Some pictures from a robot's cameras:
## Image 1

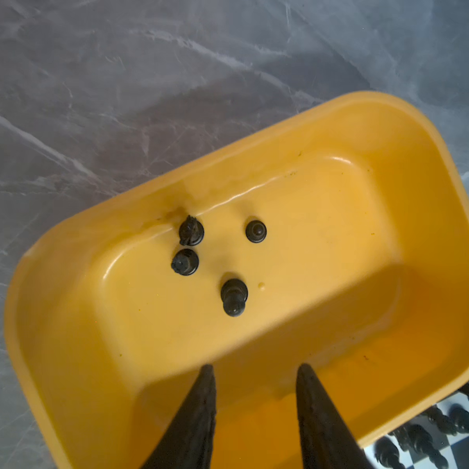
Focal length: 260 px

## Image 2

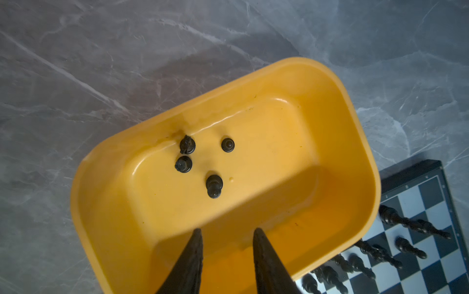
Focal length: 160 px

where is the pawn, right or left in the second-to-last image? right
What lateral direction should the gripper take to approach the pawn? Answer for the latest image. right
